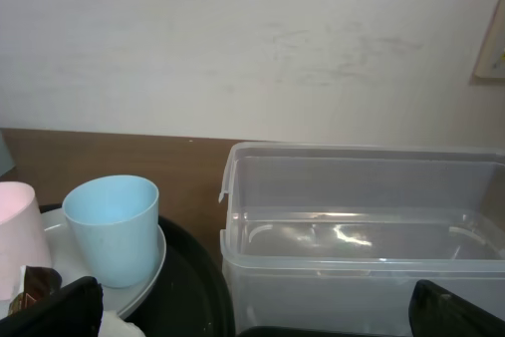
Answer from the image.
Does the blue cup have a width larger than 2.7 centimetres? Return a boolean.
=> true
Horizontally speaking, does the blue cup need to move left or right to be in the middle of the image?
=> right
